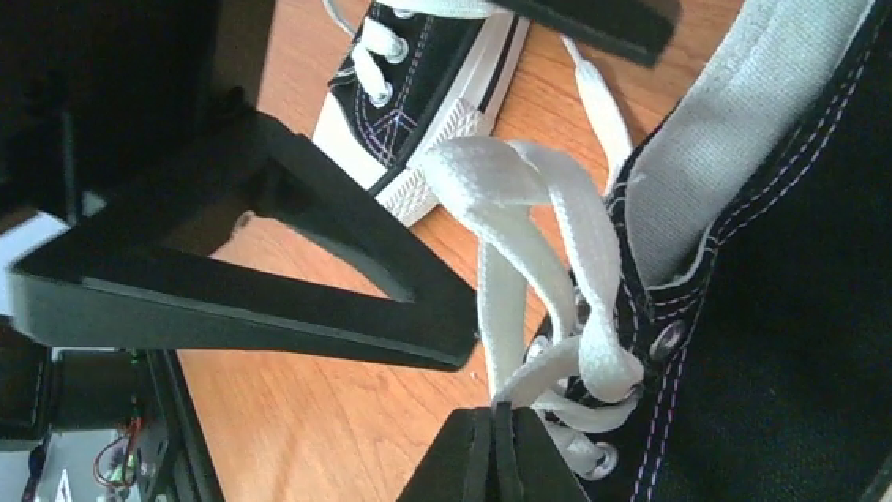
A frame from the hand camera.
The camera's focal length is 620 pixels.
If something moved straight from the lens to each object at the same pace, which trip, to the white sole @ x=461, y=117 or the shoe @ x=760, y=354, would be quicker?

the shoe

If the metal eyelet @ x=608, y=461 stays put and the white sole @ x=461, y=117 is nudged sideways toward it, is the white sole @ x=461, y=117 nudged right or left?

right

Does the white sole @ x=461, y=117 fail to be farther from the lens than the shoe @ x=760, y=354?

no

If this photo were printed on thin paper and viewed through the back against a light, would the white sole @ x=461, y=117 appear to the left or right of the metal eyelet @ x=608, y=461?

right

